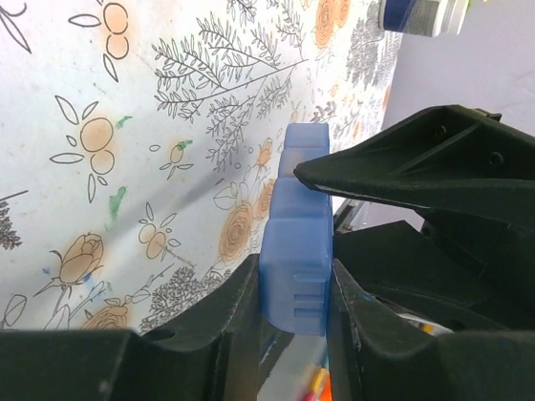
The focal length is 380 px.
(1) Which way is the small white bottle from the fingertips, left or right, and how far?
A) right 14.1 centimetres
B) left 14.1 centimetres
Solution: A)
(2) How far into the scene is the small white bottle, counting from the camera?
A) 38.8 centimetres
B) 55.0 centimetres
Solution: A)
